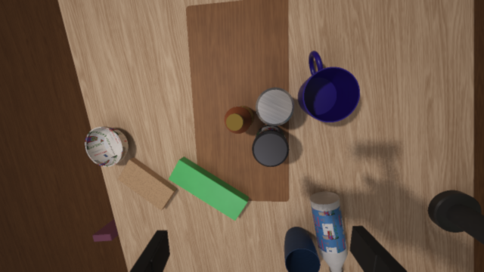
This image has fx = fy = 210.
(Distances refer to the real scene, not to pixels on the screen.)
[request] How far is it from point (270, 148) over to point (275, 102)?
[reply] approximately 8.1 cm
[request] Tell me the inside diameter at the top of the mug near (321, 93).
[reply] approximately 8.9 cm
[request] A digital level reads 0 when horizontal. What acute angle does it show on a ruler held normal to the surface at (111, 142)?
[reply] approximately 90 degrees
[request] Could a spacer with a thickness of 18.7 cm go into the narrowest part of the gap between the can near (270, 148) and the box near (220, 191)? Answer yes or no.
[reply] no
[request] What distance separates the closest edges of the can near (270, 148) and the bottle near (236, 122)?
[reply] approximately 2.0 cm
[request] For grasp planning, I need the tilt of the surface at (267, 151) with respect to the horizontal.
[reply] approximately 0 degrees
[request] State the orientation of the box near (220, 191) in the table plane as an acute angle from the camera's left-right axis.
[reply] approximately 31 degrees
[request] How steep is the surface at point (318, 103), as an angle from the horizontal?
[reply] approximately 0 degrees
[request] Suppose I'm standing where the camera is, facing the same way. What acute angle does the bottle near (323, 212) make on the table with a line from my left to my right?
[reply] approximately 78 degrees
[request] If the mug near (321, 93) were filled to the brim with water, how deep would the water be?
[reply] approximately 10.5 cm
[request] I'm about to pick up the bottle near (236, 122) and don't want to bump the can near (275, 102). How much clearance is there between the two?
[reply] approximately 1.5 cm
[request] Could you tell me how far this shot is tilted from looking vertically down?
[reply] approximately 12 degrees
